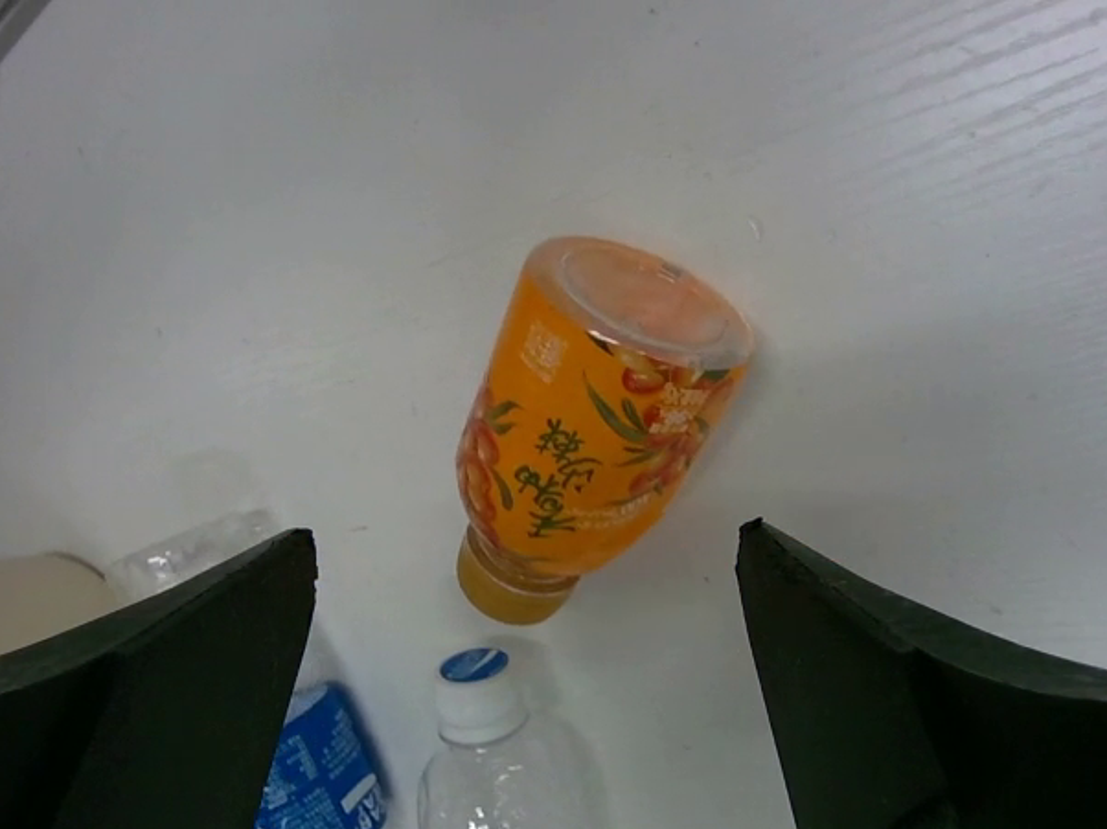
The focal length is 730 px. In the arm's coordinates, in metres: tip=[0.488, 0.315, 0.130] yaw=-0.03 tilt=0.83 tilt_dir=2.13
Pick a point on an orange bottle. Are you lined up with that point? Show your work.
Orange bottle: pixel (594, 423)
Spot straight below the gripper: (614, 493)
Error right in the picture ≈ -0.001 m
Error up in the picture ≈ 0.019 m
Picture right, in the arm's axes = (cos(yaw), sin(yaw)) = (cos(-0.03), sin(-0.03)) = (1.000, -0.030)
Picture up, in the arm's axes = (-sin(yaw), cos(yaw)) = (0.030, 1.000)
Move = error right * picture right + error up * picture up = -0.001 * (1.000, -0.030) + 0.019 * (0.030, 1.000) = (0.000, 0.019) m
Target = tip + move = (0.488, 0.315) + (0.000, 0.019) = (0.488, 0.334) m
Distance to move = sqrt(0.000^2 + 0.019^2) = 0.019 m
Lined up (within 0.02 m)? 0.019 < 0.02, so yes
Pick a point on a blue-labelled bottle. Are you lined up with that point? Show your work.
Blue-labelled bottle: pixel (313, 802)
Spot straight below the gripper: (614, 493)
Error right in the picture ≈ -0.151 m
Error up in the picture ≈ -0.162 m
Picture right, in the arm's axes = (cos(yaw), sin(yaw)) = (cos(-0.03), sin(-0.03)) = (1.000, -0.030)
Picture up, in the arm's axes = (-sin(yaw), cos(yaw)) = (0.030, 1.000)
Move = error right * picture right + error up * picture up = -0.151 * (1.000, -0.030) + (-0.162) * (0.030, 1.000) = (-0.156, -0.157) m
Target = tip + move = (0.488, 0.315) + (-0.156, -0.157) = (0.332, 0.158) m
Distance to move = sqrt((-0.156)^2 + (-0.157)^2) = 0.221 m
Lined up (within 0.02 m)? 0.221 >= 0.02, so no
